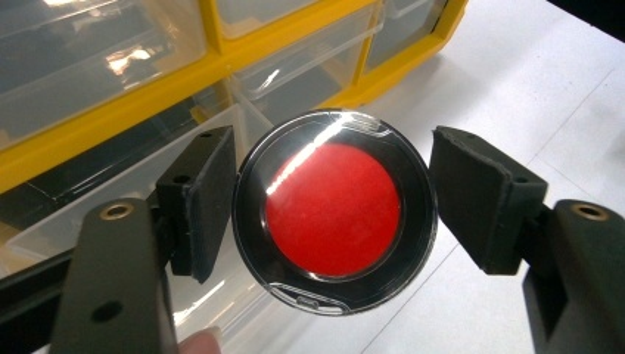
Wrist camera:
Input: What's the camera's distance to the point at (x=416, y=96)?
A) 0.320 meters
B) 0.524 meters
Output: A
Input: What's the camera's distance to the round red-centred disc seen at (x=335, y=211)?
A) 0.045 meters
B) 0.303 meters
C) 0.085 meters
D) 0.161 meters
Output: C
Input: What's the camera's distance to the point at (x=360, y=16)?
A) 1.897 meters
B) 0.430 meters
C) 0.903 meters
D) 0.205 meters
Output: D
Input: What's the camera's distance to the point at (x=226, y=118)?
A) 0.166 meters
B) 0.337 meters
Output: A
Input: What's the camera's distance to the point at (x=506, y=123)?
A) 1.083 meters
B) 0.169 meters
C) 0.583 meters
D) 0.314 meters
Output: D
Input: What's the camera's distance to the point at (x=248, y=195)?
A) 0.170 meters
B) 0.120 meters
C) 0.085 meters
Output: C
